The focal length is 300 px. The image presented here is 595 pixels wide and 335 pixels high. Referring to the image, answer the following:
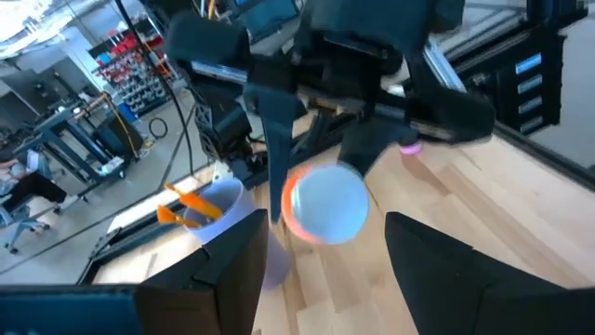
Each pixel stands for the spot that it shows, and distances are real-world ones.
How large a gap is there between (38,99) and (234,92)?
4.452 m

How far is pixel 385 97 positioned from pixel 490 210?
22.6cm

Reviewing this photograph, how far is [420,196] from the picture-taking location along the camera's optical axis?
14.74 inches

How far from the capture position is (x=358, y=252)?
1.159 ft

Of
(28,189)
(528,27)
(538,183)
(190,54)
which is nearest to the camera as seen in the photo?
(190,54)

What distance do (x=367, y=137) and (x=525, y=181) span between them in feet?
0.848

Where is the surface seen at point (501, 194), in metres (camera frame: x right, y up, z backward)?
(0.220, -0.027, -0.326)

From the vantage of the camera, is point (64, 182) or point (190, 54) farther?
point (64, 182)

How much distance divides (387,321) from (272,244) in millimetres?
148

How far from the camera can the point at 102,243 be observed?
63.6 centimetres

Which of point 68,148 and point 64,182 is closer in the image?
point 68,148

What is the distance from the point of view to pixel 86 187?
3.893m

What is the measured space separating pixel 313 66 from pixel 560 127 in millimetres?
676

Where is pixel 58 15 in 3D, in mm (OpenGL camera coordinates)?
(-3293, 2106, -4054)

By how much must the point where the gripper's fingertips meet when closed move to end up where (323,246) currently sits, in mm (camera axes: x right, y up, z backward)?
(20, -77, -273)

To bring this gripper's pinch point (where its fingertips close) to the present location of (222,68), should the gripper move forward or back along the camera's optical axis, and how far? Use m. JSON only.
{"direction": "forward", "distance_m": 0.059}

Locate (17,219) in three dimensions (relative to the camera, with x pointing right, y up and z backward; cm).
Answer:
(-340.8, -58.8, -358.8)

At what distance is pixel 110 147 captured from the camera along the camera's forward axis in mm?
4016

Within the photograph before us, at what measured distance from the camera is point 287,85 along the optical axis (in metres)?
0.160

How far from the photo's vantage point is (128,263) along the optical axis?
1.852 feet

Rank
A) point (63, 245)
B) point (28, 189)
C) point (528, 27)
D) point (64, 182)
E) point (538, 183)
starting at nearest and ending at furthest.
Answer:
1. point (538, 183)
2. point (528, 27)
3. point (63, 245)
4. point (28, 189)
5. point (64, 182)

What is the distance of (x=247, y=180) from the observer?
55.5 centimetres

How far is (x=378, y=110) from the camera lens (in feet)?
0.567

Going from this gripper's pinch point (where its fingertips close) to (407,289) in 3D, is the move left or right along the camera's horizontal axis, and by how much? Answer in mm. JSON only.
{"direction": "right", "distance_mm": 22}

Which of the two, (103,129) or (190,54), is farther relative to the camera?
(103,129)

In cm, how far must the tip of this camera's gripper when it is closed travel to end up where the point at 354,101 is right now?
8.5

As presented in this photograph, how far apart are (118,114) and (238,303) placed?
500.9cm
